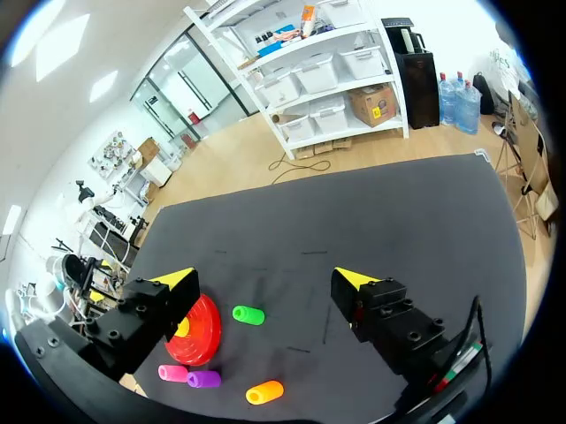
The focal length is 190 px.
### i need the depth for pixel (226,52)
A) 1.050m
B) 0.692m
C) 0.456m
A)

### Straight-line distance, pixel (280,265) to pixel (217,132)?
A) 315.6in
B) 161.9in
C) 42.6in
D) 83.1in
B)

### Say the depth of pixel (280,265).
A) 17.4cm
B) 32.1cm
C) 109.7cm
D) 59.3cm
B)

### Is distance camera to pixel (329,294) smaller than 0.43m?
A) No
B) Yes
B)

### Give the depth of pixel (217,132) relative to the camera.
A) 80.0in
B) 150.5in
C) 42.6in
B)

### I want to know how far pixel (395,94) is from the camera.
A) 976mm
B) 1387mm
A)

